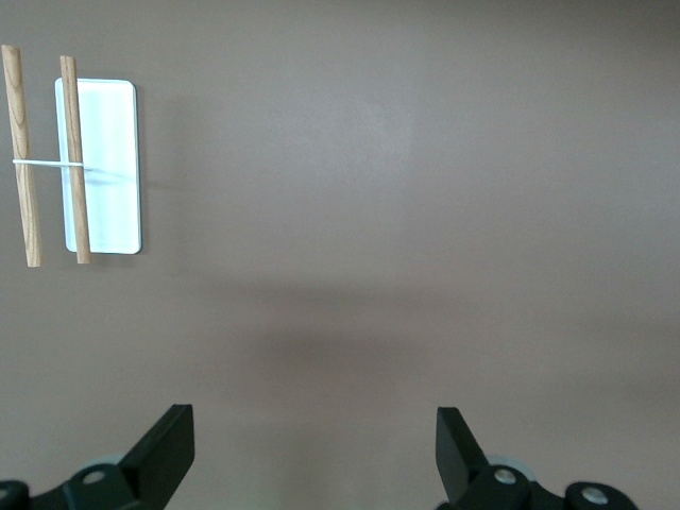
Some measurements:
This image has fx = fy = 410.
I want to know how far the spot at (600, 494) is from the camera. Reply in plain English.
The camera is separated from the spot at (600, 494) by 9.4 centimetres.

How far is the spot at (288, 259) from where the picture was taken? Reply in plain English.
By my estimate, the spot at (288, 259) is 60.4 centimetres from the camera.

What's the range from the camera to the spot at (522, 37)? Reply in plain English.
The z-distance from the camera to the spot at (522, 37) is 55.7 centimetres.

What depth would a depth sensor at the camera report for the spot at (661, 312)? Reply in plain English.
The distance from the camera to the spot at (661, 312) comes out to 61.9 centimetres.

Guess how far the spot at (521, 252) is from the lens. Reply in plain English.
In this image, the depth of the spot at (521, 252) is roughly 60.4 centimetres.

